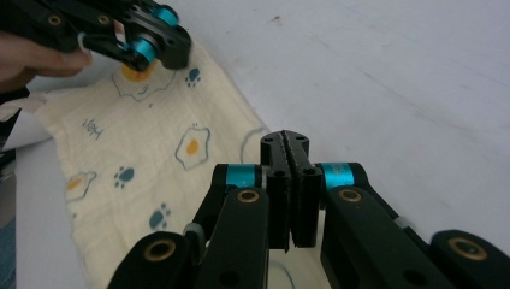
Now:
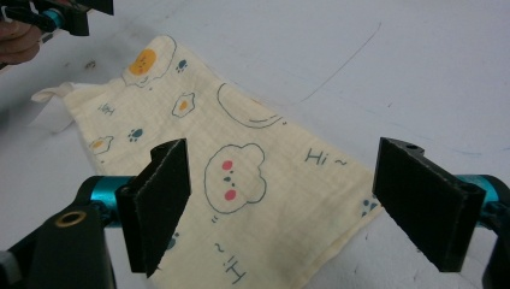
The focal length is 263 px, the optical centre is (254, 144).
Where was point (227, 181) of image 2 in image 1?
hidden
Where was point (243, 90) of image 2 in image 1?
[380, 89]
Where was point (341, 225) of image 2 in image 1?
out of view
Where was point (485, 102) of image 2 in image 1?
out of view
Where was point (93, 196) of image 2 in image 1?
on the gripper
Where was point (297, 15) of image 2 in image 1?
out of view
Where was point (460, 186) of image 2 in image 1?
on the gripper
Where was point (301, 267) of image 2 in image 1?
out of view
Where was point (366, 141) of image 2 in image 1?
out of view
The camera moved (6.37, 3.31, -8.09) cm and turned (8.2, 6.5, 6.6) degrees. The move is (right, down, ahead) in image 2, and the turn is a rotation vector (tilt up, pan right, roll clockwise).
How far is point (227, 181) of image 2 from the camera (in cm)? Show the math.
Same point in image 1: hidden, so can't triangulate
Estimated depth ≈ 19.5 cm
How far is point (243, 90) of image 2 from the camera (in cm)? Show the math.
Same point in image 1: (380, 89)
Lens distortion: small
With the camera's turn undone = (380, 89) rotated by (-8.2, -6.5, -6.6) degrees = (338, 117)
Parallax in x = 338 − 243 = 95 px
Pixels from centre = 338 − 254 = 84 px
Depth = (focal length × move right − pixels from centre × move ahead) / parallax = (263 × 6.37 − 84 × (-8.09)) / 95 = (1675.31 − (-679.56)) / 95 = 2354.87 / 95 = 24.8 cm
